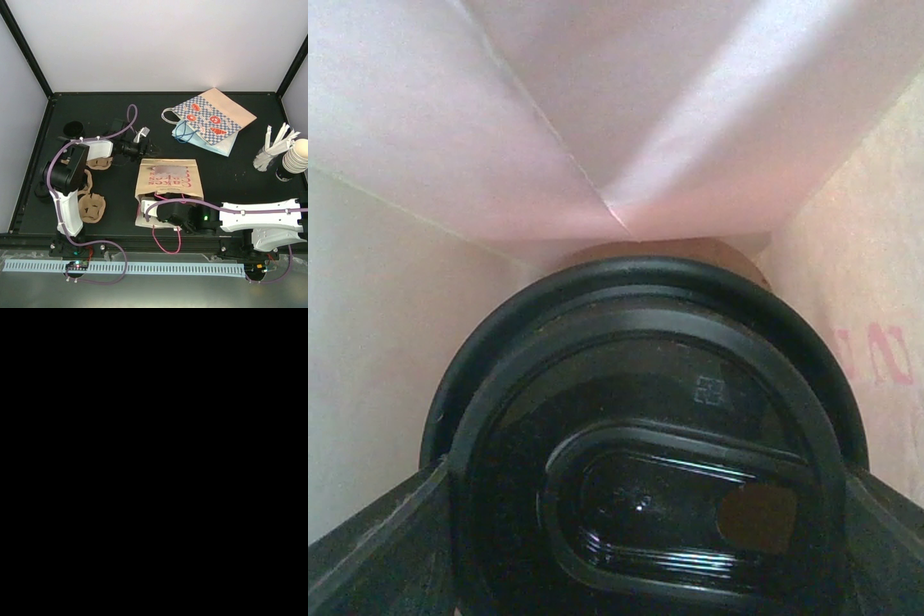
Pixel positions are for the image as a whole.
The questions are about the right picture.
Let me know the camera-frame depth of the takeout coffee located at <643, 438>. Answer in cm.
8.8
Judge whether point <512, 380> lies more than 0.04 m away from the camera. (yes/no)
yes
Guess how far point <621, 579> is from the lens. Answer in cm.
8.9
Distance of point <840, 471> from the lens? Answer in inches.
3.2
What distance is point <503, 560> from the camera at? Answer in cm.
8.9
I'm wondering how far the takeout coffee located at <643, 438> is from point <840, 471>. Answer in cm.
3.3
